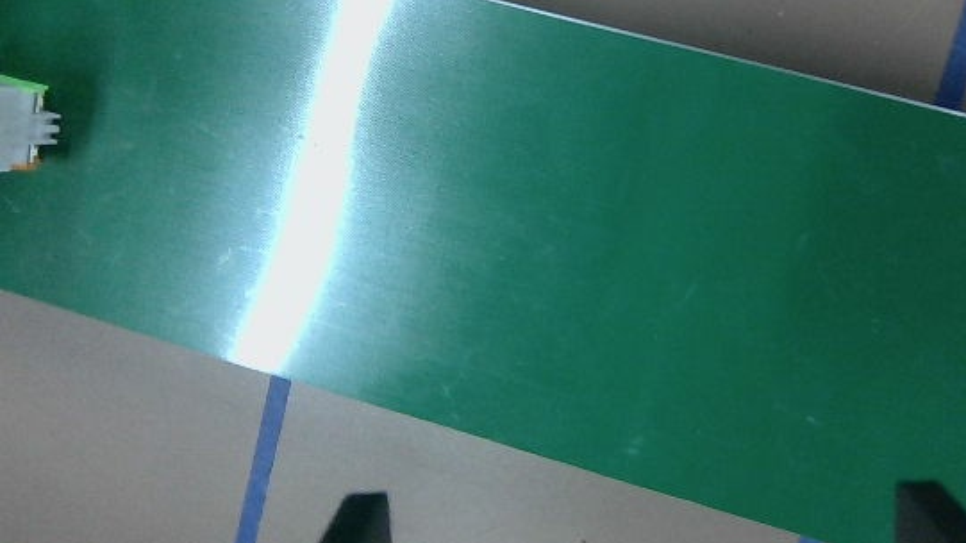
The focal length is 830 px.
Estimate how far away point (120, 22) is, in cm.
29.7
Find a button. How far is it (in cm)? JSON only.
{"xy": [27, 129], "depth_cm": 29.1}
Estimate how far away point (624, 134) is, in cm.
27.6
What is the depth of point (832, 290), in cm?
27.2
